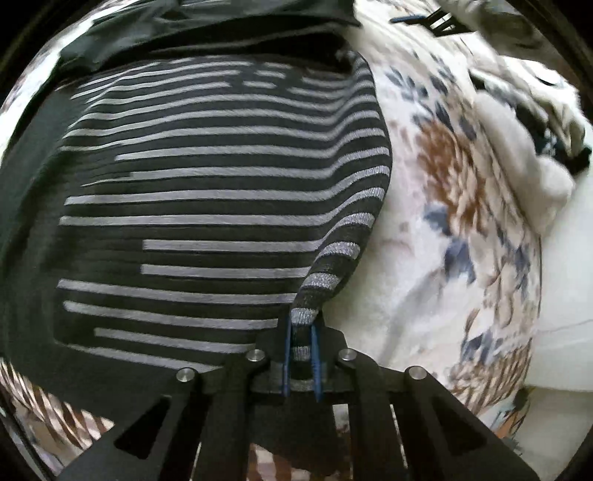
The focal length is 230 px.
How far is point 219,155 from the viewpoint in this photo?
0.540 ft

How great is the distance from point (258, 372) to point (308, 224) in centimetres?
12.5

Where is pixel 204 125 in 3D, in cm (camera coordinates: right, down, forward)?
(-8.1, -10.8, 16.4)

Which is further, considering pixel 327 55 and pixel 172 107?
pixel 327 55

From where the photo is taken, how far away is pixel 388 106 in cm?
22.6

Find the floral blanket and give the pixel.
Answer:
(445, 229)

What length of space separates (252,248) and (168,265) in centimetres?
6.7

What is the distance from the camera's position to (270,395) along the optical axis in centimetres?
6.0

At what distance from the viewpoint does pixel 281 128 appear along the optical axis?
17.8 centimetres

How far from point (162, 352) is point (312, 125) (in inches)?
9.14

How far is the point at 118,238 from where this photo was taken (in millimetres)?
144

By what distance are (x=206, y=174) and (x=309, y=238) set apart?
0.096 m

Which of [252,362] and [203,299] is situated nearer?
[252,362]

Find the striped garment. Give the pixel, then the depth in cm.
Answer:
(208, 192), 16.0 cm

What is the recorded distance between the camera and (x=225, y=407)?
0.050m

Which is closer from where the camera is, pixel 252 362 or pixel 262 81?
pixel 252 362

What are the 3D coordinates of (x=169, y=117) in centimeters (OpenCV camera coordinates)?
(-12.0, -12.4, 16.0)

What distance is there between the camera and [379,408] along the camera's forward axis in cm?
4.9

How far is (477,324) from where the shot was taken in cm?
17.4
